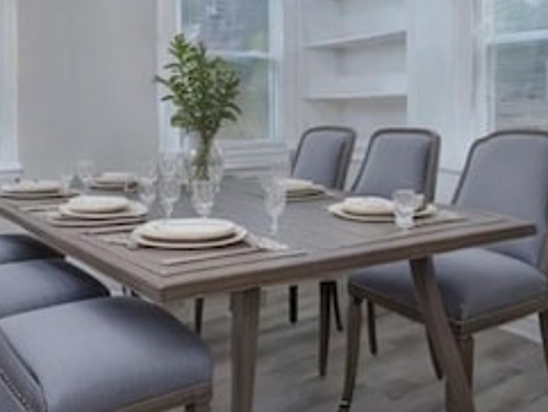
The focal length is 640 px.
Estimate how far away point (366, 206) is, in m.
1.932
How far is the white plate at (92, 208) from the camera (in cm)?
193.4
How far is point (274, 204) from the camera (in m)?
1.812
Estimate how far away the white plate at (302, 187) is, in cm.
239.6
